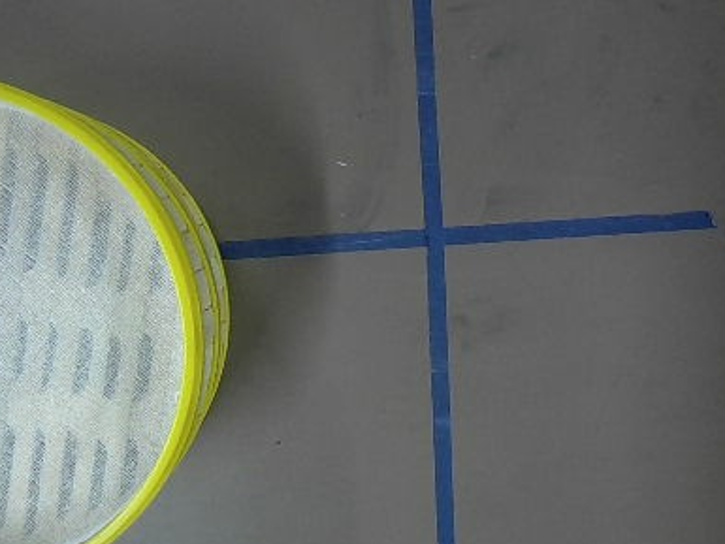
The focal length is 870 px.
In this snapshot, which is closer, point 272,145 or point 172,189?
point 172,189

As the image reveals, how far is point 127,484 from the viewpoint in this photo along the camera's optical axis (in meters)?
0.387

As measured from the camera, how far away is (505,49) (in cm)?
47.0

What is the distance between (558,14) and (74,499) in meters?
0.345

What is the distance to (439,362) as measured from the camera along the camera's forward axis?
0.483 metres

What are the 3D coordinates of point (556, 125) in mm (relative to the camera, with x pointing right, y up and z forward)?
(104, 79, 475)

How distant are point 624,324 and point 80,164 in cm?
29.9

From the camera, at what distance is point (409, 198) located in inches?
18.67

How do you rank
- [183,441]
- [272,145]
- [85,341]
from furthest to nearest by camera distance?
[272,145], [85,341], [183,441]

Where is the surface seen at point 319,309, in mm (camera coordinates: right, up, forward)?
(-24, -21, 476)

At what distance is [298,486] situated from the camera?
484 mm

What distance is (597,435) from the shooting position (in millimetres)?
491

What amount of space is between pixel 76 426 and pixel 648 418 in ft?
1.015

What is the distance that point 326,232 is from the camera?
0.473 metres

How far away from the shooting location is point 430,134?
0.472m

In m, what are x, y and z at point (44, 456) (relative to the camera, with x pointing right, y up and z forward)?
(-0.143, -0.083, 0.385)

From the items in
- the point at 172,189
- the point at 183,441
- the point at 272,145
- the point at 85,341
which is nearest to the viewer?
the point at 183,441

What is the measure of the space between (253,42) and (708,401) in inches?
12.61

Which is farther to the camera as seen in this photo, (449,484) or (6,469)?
(449,484)

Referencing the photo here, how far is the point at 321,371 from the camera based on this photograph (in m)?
0.479

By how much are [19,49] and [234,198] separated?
135mm

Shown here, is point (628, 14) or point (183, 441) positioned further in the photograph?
point (628, 14)

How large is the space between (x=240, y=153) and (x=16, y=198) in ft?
0.418
